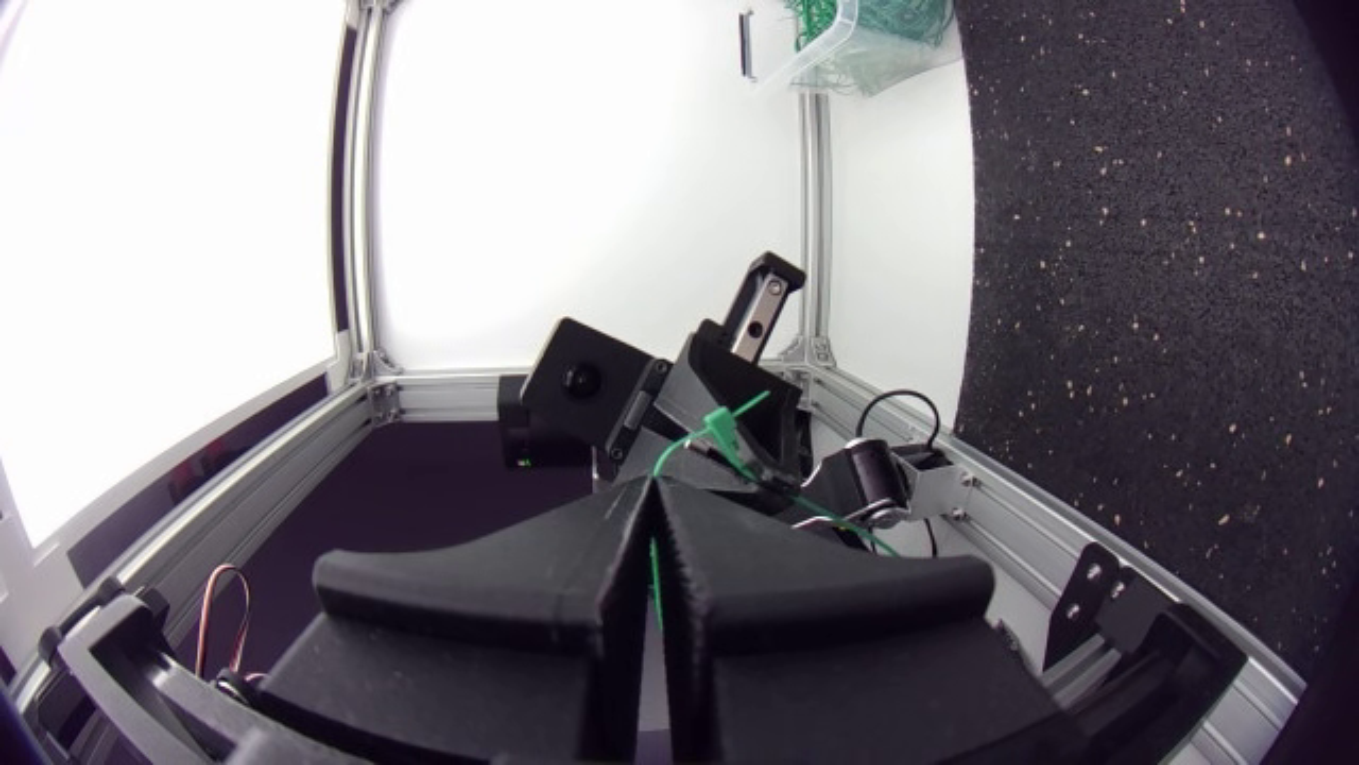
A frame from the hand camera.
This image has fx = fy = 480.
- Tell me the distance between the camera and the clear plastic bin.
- In camera coordinates, the clear plastic bin has a depth of 39.1 cm.
